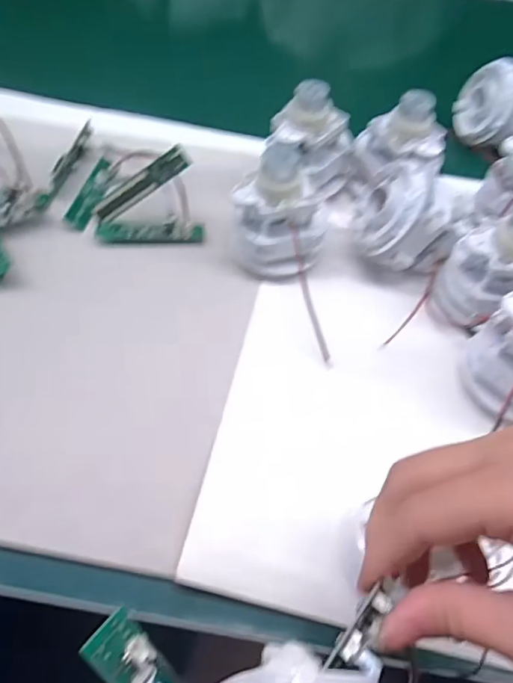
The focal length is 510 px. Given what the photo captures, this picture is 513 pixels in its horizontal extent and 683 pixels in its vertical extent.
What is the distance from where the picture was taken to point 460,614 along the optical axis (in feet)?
0.513

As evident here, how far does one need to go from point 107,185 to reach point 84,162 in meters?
0.039

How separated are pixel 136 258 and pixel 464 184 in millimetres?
280

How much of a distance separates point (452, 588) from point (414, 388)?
0.185 metres

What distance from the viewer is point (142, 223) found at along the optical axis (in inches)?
16.01

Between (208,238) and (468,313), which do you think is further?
(208,238)

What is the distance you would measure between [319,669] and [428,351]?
0.775 ft

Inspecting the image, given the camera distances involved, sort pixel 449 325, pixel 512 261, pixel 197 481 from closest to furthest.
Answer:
1. pixel 197 481
2. pixel 512 261
3. pixel 449 325

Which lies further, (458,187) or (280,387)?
(458,187)

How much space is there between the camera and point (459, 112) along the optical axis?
0.499 m

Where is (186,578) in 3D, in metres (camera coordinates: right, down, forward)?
(-0.035, 0.120, 0.260)

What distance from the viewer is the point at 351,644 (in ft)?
0.543

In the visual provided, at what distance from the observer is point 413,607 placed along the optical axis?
0.162 metres

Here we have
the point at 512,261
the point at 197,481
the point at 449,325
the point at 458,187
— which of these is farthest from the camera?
the point at 458,187

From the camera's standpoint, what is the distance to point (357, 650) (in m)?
0.165

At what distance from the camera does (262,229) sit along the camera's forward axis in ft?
1.175

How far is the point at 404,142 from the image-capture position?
1.266 ft

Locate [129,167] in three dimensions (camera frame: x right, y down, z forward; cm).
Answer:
(-11.0, -15.2, 44.5)

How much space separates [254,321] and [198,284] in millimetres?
57

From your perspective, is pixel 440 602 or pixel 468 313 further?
pixel 468 313

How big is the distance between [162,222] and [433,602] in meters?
0.330

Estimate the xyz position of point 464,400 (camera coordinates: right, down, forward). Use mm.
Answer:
(133, 38, 326)

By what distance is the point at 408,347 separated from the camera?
0.356 metres
